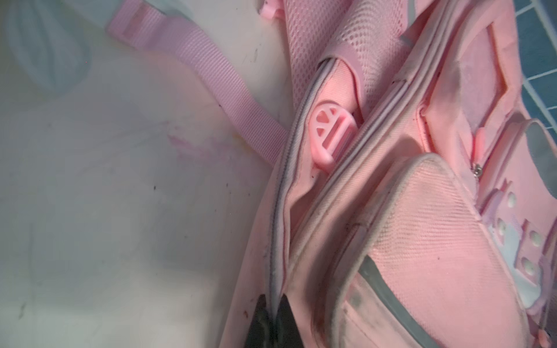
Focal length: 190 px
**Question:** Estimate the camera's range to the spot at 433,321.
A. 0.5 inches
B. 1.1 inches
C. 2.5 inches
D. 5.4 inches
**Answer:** D. 5.4 inches

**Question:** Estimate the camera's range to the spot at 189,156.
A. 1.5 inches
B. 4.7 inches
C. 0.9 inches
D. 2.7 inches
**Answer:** B. 4.7 inches

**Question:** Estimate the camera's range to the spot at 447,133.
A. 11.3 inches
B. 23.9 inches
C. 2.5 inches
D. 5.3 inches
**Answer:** D. 5.3 inches

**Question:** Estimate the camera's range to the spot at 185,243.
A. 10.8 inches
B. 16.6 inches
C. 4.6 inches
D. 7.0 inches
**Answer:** C. 4.6 inches

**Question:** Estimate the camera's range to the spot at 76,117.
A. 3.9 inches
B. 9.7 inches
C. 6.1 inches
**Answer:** A. 3.9 inches

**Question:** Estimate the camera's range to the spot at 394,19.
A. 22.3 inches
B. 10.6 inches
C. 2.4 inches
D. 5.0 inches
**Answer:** D. 5.0 inches

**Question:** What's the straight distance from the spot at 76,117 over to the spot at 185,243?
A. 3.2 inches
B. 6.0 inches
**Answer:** A. 3.2 inches

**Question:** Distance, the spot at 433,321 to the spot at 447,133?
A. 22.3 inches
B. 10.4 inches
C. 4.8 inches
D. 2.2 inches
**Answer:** C. 4.8 inches

